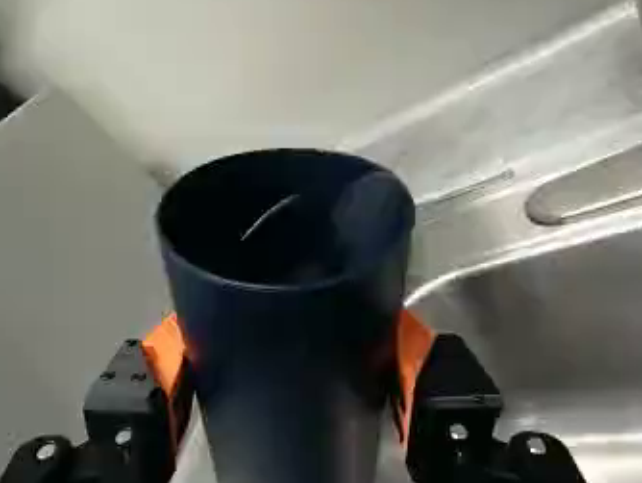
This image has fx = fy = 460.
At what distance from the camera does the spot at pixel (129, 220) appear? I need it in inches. 18.9 inches.
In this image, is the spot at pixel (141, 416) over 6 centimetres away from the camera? Yes.
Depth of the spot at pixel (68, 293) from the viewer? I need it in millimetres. 403 millimetres.
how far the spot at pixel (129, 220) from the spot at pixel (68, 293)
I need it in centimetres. 10.7 centimetres.
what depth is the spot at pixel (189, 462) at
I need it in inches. 16.9 inches.
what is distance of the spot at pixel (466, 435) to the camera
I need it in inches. 4.9 inches.
